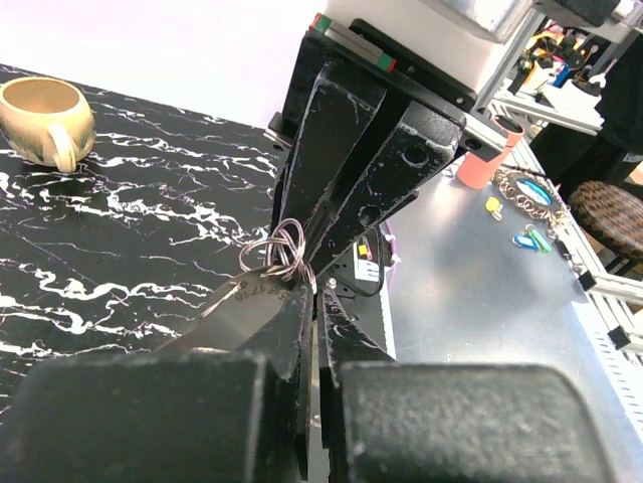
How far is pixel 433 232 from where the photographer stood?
658mm

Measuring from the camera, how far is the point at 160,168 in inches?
22.69

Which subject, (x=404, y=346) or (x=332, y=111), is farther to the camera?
(x=404, y=346)

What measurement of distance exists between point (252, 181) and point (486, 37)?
1.761 ft

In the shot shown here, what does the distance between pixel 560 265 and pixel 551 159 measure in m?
0.860

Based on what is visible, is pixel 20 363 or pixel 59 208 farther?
pixel 59 208

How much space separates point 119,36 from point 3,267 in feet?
1.435

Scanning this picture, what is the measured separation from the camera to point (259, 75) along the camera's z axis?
2.269ft

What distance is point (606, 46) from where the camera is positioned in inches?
44.68

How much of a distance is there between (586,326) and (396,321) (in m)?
0.340

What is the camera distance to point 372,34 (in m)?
0.125

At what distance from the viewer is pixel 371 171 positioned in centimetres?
14.1

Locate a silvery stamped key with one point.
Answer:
(240, 305)

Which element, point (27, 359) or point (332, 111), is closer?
point (332, 111)

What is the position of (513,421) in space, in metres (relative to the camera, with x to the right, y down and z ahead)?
(0.016, 0.015, 0.033)

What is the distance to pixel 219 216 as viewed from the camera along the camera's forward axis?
54.8 centimetres

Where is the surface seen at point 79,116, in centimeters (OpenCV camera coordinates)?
(-30.5, -16.2, 48.6)

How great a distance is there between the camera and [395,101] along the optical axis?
129mm
